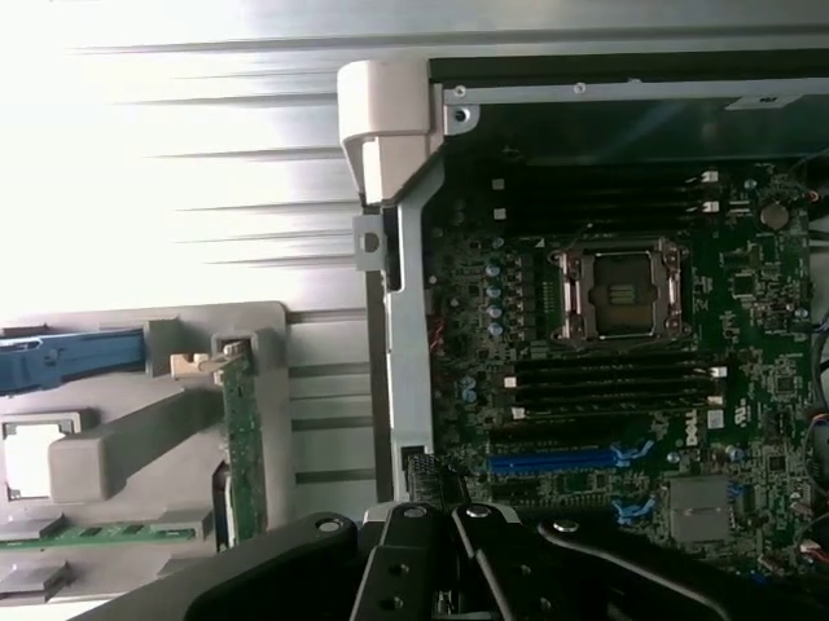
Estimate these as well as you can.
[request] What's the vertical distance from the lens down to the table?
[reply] The camera is at 37.6 centimetres.
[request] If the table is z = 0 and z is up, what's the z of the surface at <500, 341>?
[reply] Its height is 1.7 centimetres.
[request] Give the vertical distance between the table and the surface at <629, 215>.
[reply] It's 1.6 centimetres up.
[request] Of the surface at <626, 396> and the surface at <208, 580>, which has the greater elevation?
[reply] It's the surface at <208, 580>.
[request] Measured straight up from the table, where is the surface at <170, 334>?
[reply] Its height is 2.3 centimetres.
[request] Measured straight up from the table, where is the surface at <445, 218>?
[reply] Its height is 1.8 centimetres.
